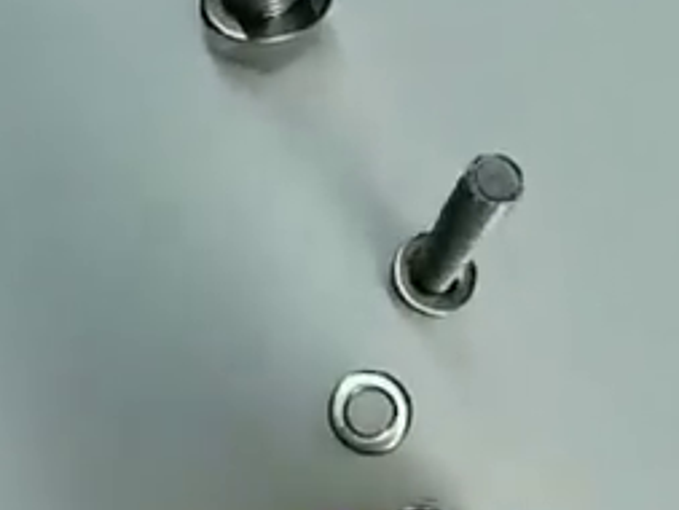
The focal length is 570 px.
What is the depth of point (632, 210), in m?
0.153
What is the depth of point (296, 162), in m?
0.144
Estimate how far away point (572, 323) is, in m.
0.142
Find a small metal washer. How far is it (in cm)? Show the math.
Pixel: (363, 393)
Edge pixels: (328, 413), (409, 413)
Size in pixels = 409 − 328 = 81 px
Actual size ≈ 1.9 cm
Distance from the camera = focal length × actual size / size in pixels = 570 × 1.9 / 81 = 13.4 cm
